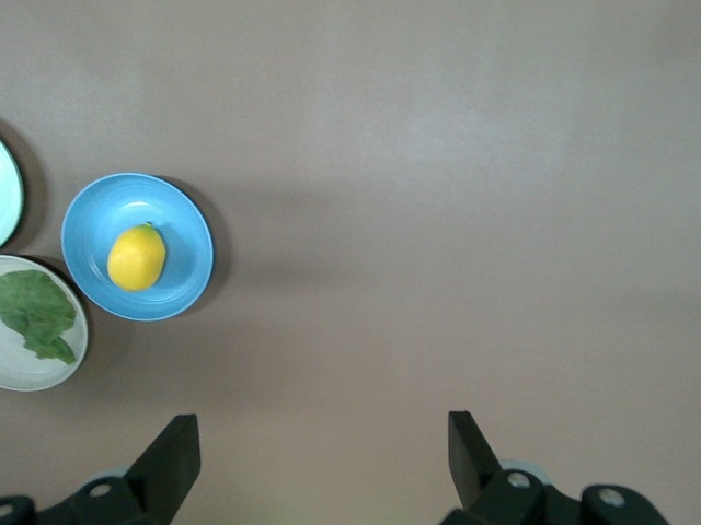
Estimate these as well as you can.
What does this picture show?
A robot gripper's view of a plain greyish-beige surface with a yellow fruit on a blue plate, a green leaf on a white plate, and part of a pale turquoise dish at the left edge.
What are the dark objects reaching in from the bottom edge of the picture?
Black gripper fingers
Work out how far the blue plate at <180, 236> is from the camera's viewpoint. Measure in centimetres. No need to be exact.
57 cm
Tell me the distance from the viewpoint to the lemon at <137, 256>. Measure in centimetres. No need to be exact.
52 cm
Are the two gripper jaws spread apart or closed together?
The gripper jaws are spread wide apart.
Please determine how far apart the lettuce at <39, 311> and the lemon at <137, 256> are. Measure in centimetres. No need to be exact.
20 cm
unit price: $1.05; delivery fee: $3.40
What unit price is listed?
The unit price listed is $1.05.
